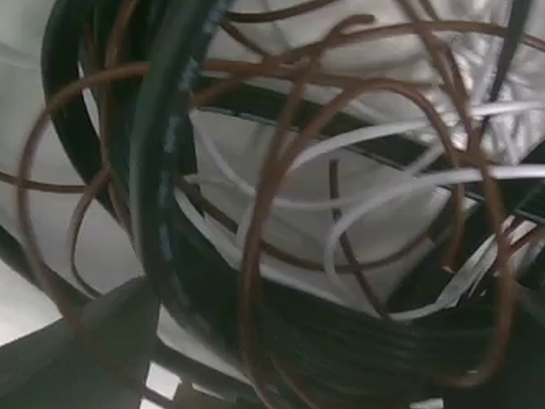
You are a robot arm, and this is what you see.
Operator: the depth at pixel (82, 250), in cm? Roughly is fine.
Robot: Roughly 18cm from the viewpoint.
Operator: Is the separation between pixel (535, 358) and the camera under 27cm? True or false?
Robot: True.
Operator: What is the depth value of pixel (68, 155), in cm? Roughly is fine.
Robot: Looks like 16cm.
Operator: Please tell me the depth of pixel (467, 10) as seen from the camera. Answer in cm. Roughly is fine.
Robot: Looks like 14cm.
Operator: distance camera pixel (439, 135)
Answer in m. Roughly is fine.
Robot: Close to 0.14m.
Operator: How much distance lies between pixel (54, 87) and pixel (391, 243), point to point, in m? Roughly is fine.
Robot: It's about 0.09m.
